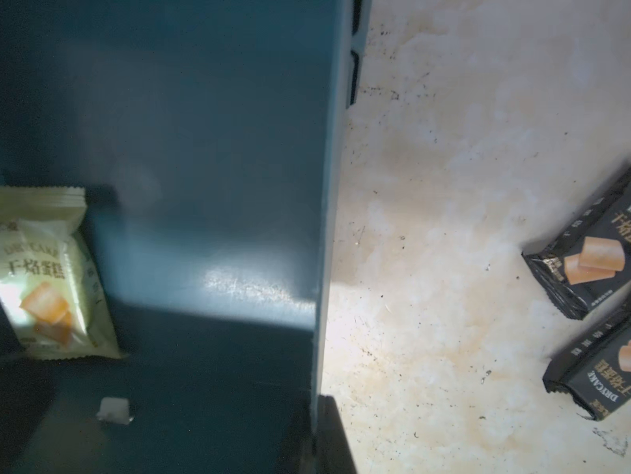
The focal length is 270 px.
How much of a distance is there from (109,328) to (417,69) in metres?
0.23

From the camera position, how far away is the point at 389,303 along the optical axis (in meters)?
0.20

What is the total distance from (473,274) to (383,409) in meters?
0.12

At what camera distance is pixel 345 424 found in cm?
21.8

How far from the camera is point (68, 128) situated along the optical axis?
0.433 feet

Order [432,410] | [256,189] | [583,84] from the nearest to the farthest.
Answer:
[256,189]
[583,84]
[432,410]

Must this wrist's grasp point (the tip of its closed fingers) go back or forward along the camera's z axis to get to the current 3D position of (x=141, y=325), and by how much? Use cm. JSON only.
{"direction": "forward", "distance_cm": 5.5}

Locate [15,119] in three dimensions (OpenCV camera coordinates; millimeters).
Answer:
(-146, -53, 131)

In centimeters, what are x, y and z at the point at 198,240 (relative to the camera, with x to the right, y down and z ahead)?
(-6.1, 0.2, 13.8)

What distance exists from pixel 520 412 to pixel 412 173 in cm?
18.6

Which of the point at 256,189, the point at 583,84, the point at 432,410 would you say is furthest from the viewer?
the point at 432,410

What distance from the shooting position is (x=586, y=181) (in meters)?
0.17

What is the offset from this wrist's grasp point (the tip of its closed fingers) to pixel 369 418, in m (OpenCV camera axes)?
(0.040, 0.085, 0.121)

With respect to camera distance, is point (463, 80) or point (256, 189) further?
point (463, 80)

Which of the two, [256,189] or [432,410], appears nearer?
[256,189]

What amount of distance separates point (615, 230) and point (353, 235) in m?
0.15

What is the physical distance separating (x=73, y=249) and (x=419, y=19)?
22.3 cm

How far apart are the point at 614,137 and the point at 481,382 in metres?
0.17

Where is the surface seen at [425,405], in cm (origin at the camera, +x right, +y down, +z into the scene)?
(8.7, 12.3, 20.5)

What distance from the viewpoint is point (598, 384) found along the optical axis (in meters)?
0.17

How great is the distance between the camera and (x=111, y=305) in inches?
5.82

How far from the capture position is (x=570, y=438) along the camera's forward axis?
0.638 ft

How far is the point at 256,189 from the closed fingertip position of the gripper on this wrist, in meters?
0.09

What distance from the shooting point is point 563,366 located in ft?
0.57

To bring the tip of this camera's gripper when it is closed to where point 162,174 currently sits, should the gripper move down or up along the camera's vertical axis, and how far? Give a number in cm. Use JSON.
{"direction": "up", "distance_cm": 8.3}

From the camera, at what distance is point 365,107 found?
0.17 m

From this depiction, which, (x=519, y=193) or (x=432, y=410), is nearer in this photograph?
(x=519, y=193)
